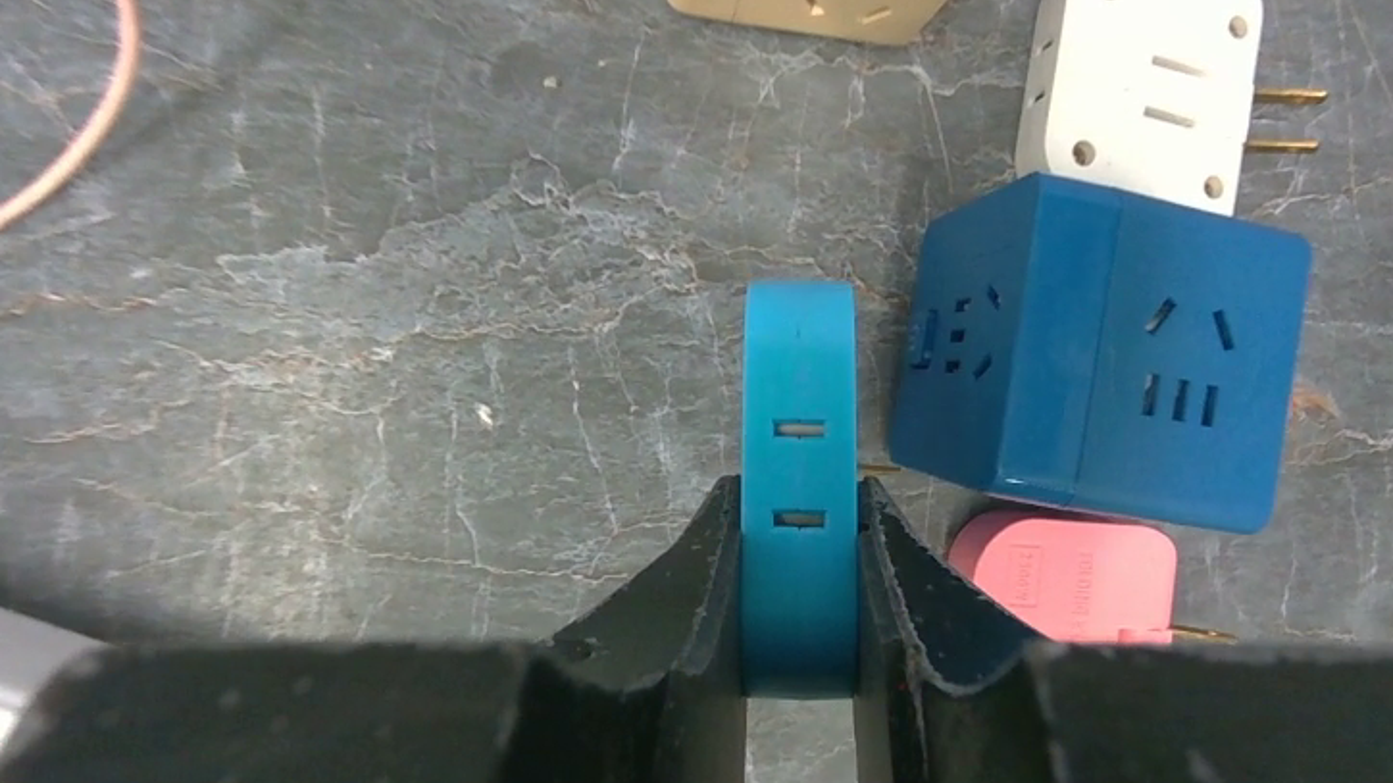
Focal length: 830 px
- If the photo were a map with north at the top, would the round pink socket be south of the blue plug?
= yes
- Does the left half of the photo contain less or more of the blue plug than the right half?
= less
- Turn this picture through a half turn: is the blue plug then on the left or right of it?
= left
